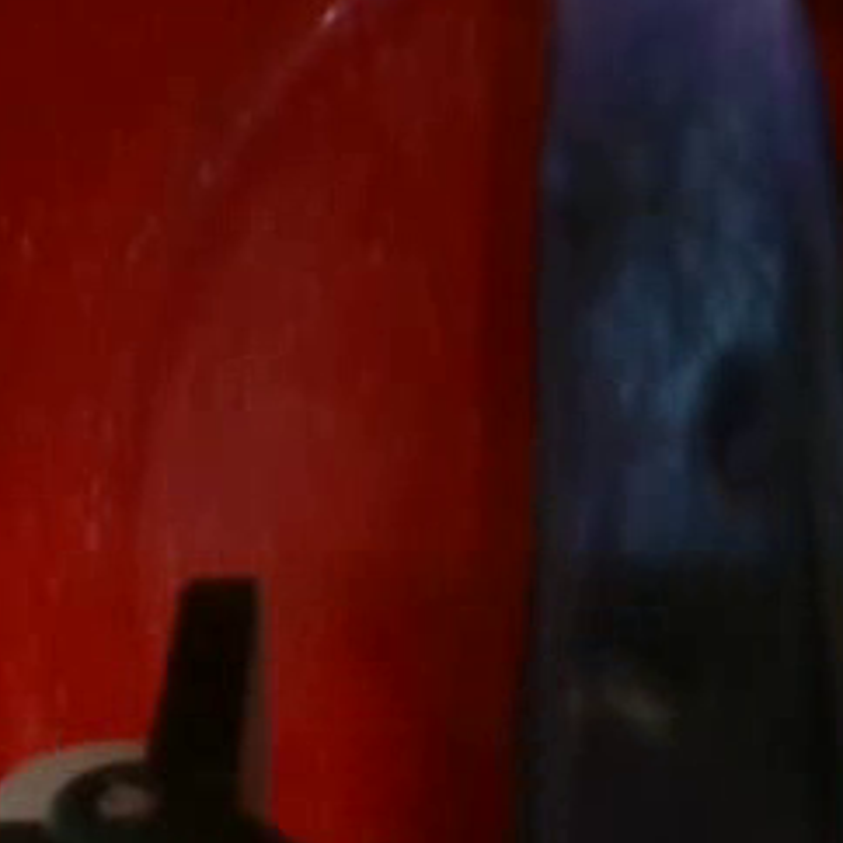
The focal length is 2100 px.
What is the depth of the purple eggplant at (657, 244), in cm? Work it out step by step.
True size ~ 3.0 cm
Edges: (539, 250), (842, 236)
Size in pixels = sqrt((842 - 539)**2 + (250 - 236)**2) = 303 px
Distance from the camera = focal length * true size / size in pixels = 2100 * 3.0 / 303 = 20.8 cm
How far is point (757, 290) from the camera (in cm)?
20.4
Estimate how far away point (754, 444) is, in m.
0.201
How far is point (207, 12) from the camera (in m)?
0.252
